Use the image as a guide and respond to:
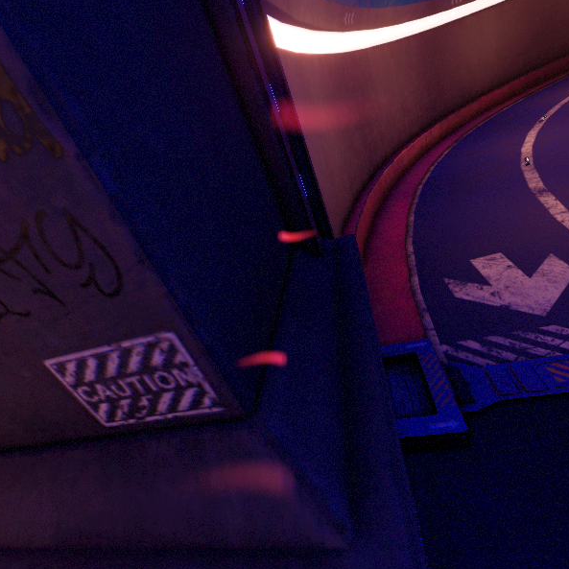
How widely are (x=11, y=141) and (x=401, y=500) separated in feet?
7.85

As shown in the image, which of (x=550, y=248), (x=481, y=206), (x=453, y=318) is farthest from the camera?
(x=481, y=206)

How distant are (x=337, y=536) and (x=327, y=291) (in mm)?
2220

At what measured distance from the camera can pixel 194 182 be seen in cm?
178

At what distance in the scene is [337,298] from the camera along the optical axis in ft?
11.0

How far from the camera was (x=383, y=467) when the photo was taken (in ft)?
5.91

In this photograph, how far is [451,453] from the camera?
5553 mm

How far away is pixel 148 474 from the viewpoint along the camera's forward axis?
6.28ft

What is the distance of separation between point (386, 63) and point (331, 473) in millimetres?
24545

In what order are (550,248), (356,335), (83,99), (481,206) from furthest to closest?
(481,206)
(550,248)
(356,335)
(83,99)

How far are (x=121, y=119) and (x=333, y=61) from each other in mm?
16122

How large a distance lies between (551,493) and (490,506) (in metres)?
0.88

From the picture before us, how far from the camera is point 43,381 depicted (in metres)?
1.82

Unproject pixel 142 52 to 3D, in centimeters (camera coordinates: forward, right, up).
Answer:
(160, -74, 120)

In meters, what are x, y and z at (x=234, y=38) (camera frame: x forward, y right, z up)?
(2.96, -0.48, 2.34)

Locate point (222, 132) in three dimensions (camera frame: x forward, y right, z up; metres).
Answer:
(2.43, -0.49, 1.19)

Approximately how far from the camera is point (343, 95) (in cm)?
1512

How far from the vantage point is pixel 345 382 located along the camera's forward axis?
2375mm

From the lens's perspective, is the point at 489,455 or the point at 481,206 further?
the point at 481,206

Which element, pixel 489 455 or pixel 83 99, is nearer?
pixel 83 99

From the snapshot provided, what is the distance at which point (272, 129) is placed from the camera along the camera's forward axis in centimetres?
331

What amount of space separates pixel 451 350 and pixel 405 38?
23525 mm

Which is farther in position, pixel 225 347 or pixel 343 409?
pixel 343 409
